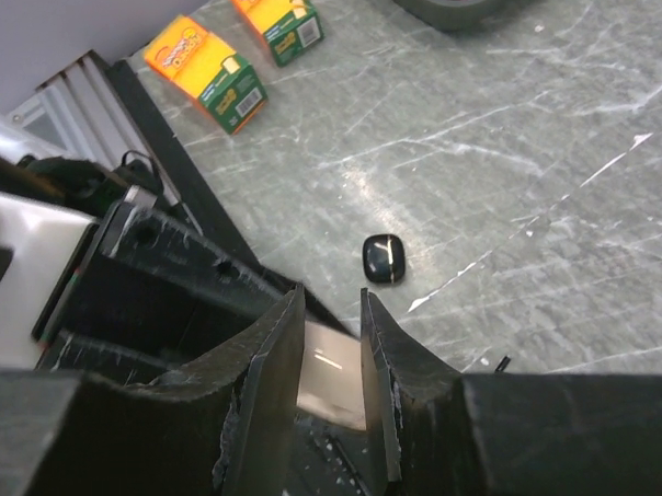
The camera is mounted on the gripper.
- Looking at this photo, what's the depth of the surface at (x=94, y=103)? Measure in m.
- 0.592 meters
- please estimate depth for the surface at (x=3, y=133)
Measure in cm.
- 27.6 centimeters
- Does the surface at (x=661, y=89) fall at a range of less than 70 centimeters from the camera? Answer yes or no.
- yes
